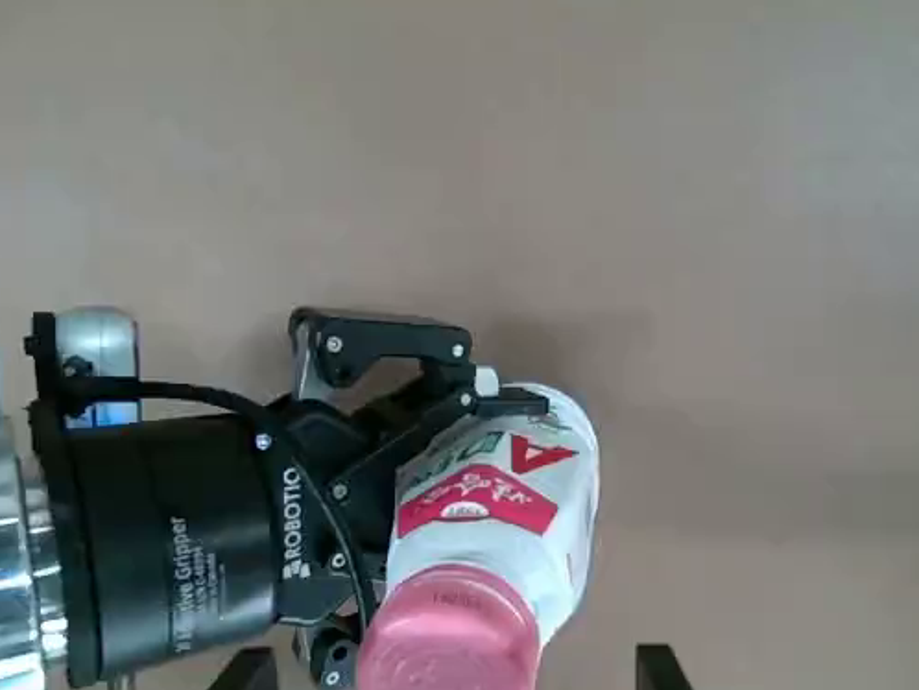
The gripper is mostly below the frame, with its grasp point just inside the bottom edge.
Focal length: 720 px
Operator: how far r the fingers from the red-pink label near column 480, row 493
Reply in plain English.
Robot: The Euclidean distance from the gripper fingertips to the red-pink label near column 480, row 493 is 6.1 cm.
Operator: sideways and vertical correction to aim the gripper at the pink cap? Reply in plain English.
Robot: The horizontal and vertical correction to target the pink cap is 0.3 cm to the left and 0.0 cm up.
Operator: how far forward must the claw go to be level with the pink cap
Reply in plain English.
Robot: To be level with the pink cap, the gripper must still advance 0.6 cm.
